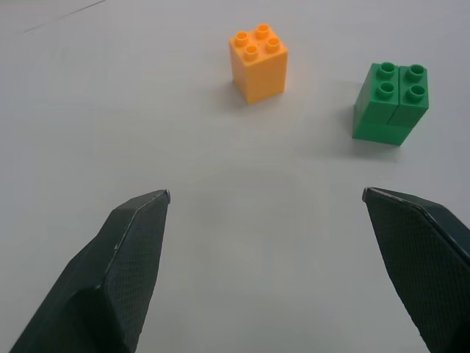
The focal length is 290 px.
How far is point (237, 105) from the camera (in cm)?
20.4
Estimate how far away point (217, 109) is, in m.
0.204
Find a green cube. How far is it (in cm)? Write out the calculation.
Position in the image: (391, 103)
Edges: (368, 122), (393, 64)
Size in the image = √((393 − 368)² + (122 − 64)²) = 63 px
Actual size ≈ 3.5 cm
Distance from the camera = focal length × actual size / size in the image = 290 × 3.5 / 63 = 16.1 cm
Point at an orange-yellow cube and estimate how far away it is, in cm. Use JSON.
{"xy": [258, 62], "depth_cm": 17.8}
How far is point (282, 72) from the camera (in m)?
0.191
